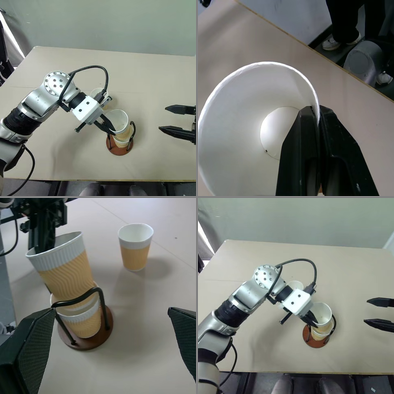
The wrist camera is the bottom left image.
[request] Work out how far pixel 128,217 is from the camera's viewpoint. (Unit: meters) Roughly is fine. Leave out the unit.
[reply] 0.55
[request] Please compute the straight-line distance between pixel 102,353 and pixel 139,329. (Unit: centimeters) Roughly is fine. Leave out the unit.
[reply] 8
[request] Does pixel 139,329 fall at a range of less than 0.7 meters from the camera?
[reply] yes
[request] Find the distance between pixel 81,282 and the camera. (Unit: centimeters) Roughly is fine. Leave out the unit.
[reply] 19
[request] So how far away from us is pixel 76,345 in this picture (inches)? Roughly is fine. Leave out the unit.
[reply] 11
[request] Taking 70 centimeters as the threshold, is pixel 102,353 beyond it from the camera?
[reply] no
